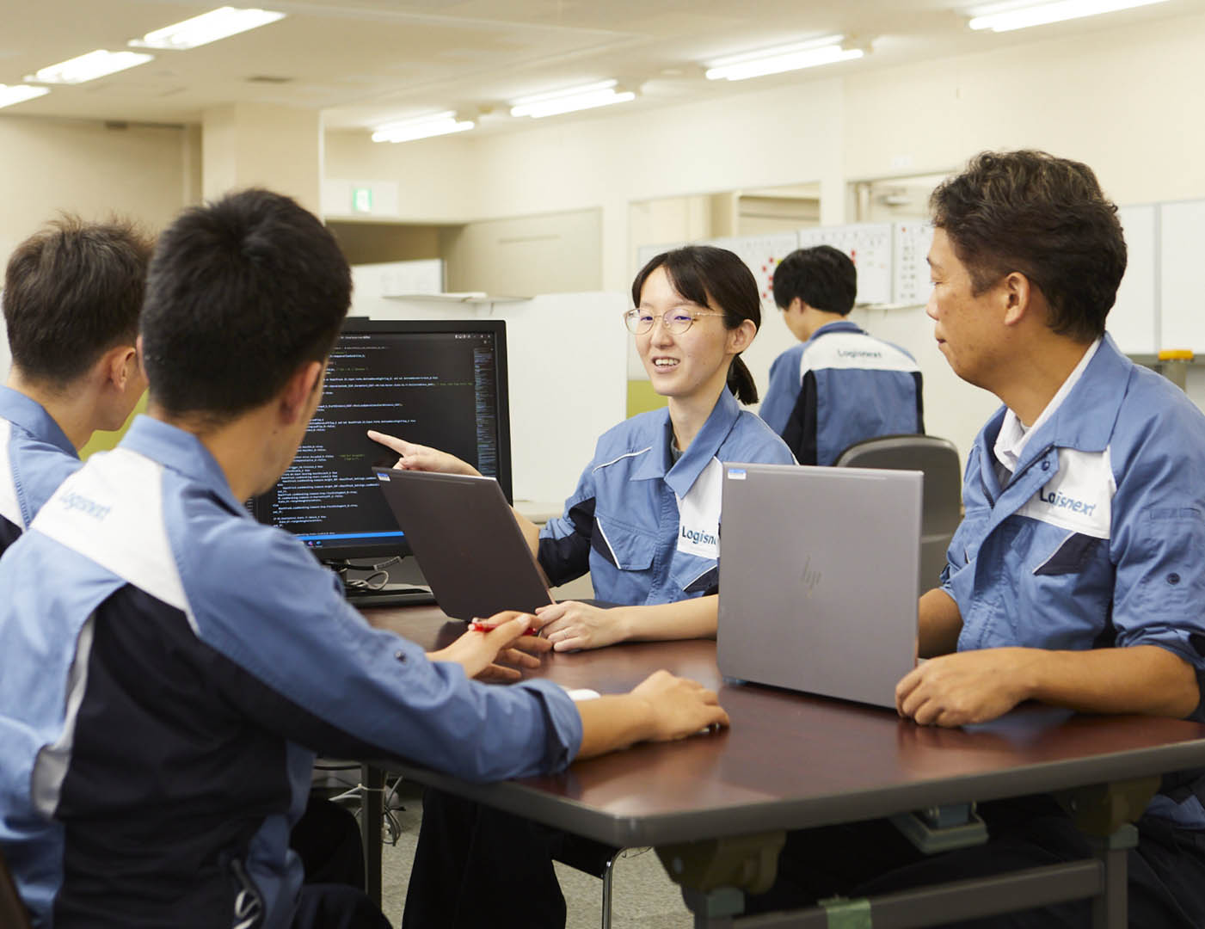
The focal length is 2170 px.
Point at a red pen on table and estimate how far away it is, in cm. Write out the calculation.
Position in the image: (493, 627)
Edges: (469, 625), (538, 631)
Size in the image = √((538 − 469)² + (631 − 625)²) = 69 px
Actual size ≈ 8.1 cm
Depth = focal length × actual size ÷ size in the image = 2170 × 8.1 ÷ 69 = 254.7 cm
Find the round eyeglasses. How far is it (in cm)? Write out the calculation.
Position in the image: (667, 319)
Edges: (624, 322), (722, 315)
Size in the image = √((722 − 624)² + (322 − 315)²) = 98 px
Actual size ≈ 14.4 cm
Depth = focal length × actual size ÷ size in the image = 2170 × 14.4 ÷ 98 = 318.9 cm
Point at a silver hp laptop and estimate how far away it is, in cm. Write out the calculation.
Position in the image: (820, 577)
Edges: (810, 469), (829, 695)
Size in the image = √((829 − 810)² + (695 − 469)²) = 227 px
Actual size ≈ 25.3 cm
Depth = focal length × actual size ÷ size in the image = 2170 × 25.3 ÷ 227 = 241.9 cm
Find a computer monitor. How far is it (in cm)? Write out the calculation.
Position in the image: (402, 405)
Edges: (293, 532), (495, 321)
Size in the image = √((495 − 293)² + (532 − 321)²) = 292 px
Actual size ≈ 43.2 cm
Depth = focal length × actual size ÷ size in the image = 2170 × 43.2 ÷ 292 = 321.0 cm
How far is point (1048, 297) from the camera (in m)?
2.549
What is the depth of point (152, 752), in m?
2.060
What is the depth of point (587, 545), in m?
3.144
